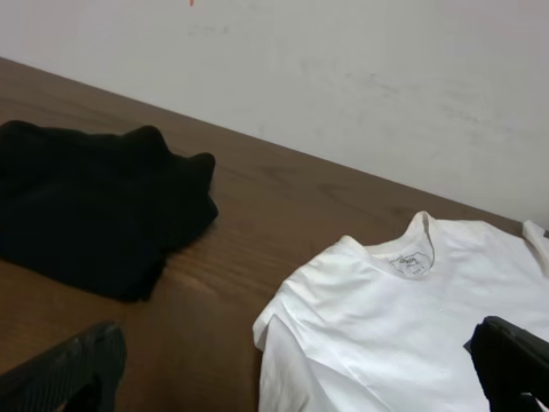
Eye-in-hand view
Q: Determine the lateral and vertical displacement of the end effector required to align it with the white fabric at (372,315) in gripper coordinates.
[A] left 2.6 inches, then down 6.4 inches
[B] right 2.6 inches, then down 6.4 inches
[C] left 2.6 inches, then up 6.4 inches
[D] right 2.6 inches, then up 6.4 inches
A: B
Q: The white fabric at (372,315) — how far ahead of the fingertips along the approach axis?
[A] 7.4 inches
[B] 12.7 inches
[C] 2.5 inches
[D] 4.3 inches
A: A
